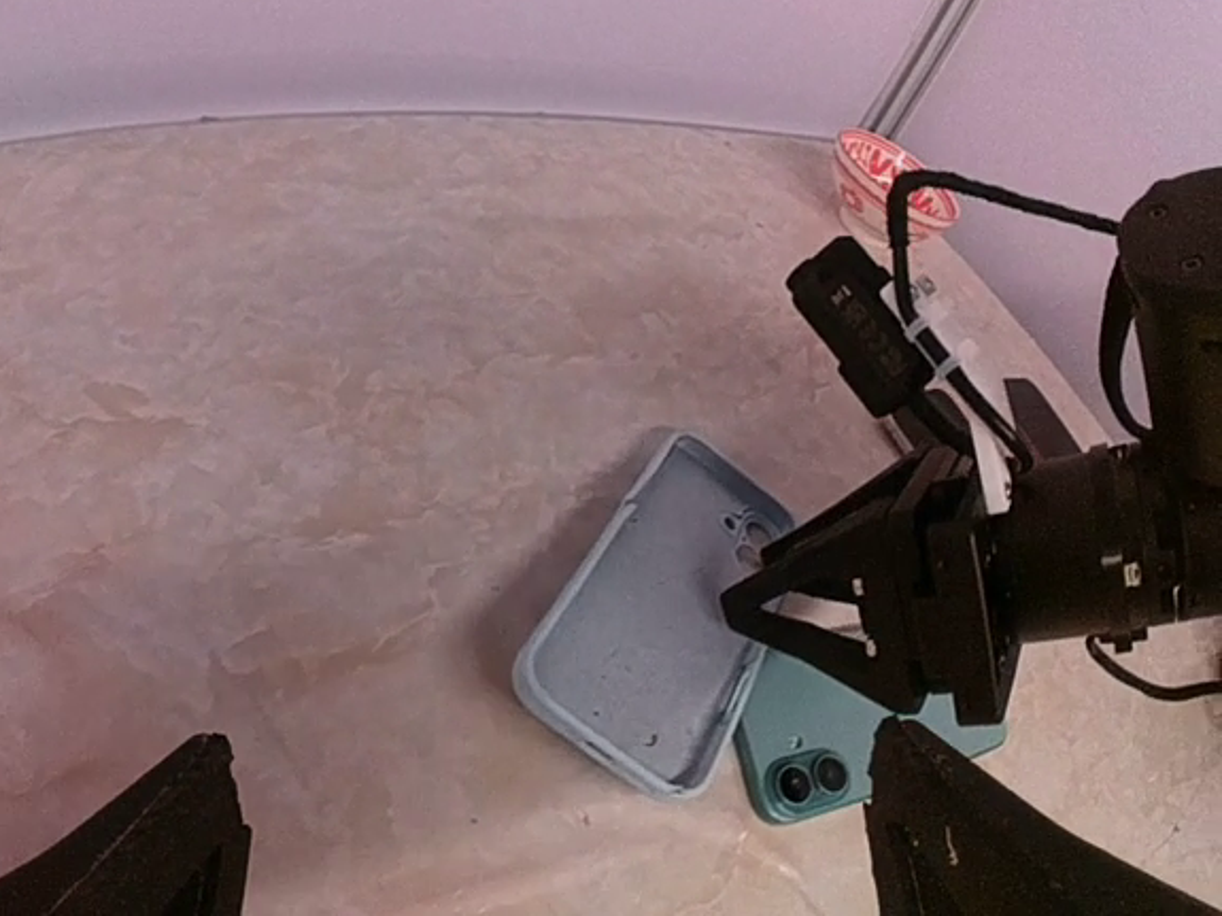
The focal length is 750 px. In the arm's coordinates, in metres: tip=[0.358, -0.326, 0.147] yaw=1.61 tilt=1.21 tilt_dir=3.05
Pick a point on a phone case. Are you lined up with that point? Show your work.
Phone case: at (634, 670)
Where the gripper would land if lowered straight down: (405, 876)
Gap right in the picture ≈ 0.078 m
Gap up in the picture ≈ 0.078 m
Picture right, in the arm's axes = (cos(yaw), sin(yaw)) = (cos(1.61), sin(1.61)) = (-0.039, 0.999)
Picture up, in the arm's axes = (-sin(yaw), cos(yaw)) = (-0.999, -0.039)
Move = gap right × picture right + gap up × picture up = 0.078 × (-0.039, 0.999) + 0.078 × (-0.999, -0.039) = (-0.081, 0.075) m
Target = tip + move = (0.358, -0.326) + (-0.081, 0.075) = (0.277, -0.251) m
Distance to move = √((-0.081)² + 0.075²) = 0.110 m
Lined up (within 0.02 m)? 0.110 ≥ 0.02, so no
